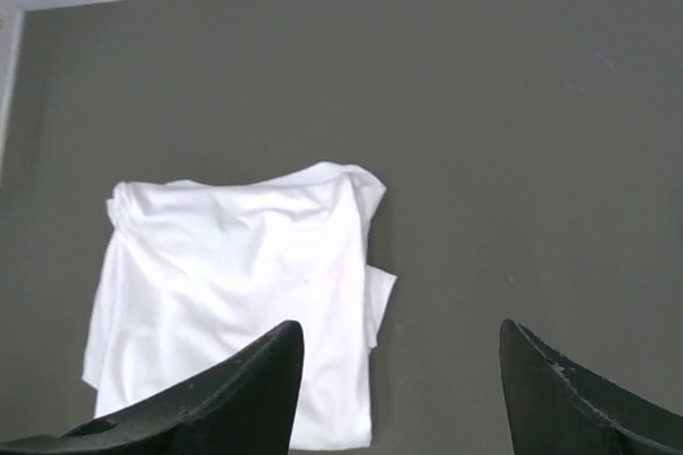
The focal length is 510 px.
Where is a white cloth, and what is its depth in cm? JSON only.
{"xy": [208, 265], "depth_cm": 41.0}
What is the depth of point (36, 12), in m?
0.551
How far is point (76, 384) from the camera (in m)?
0.411
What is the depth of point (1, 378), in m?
0.414
